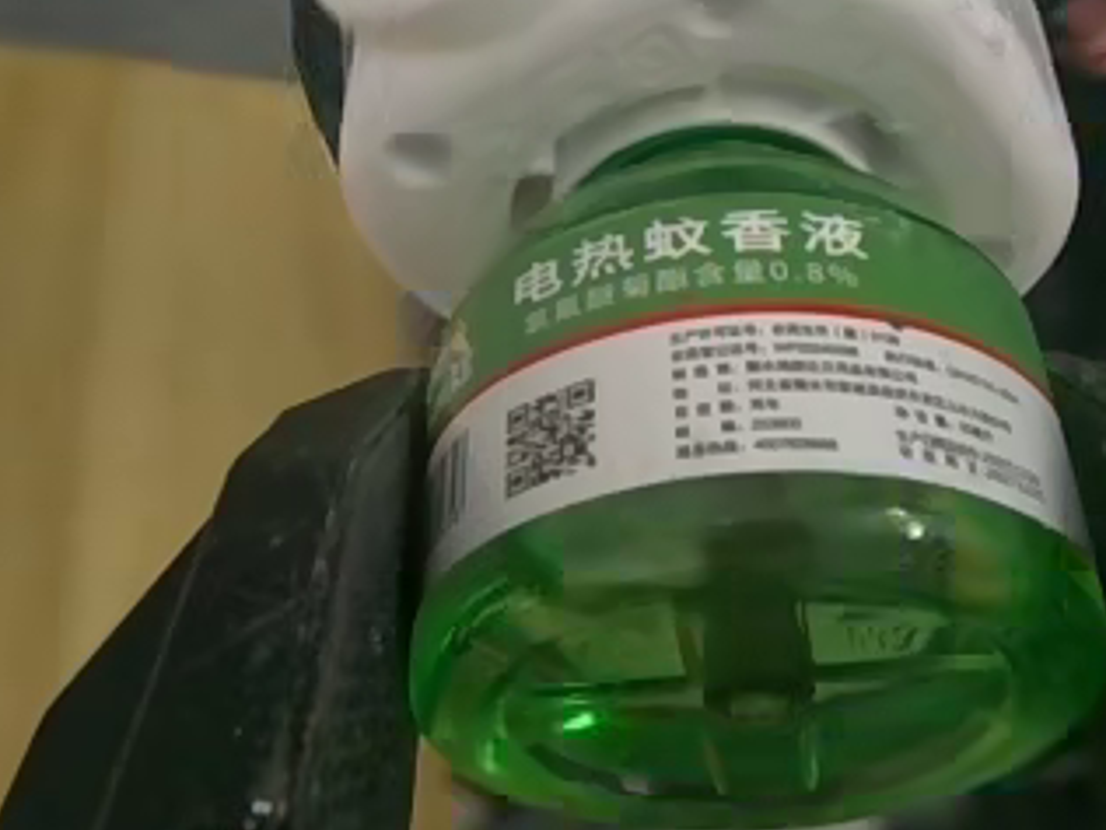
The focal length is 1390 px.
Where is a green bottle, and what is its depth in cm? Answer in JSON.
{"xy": [761, 541], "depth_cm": 7.0}
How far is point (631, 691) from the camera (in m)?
0.078
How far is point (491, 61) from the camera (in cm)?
9.4
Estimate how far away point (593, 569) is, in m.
0.071
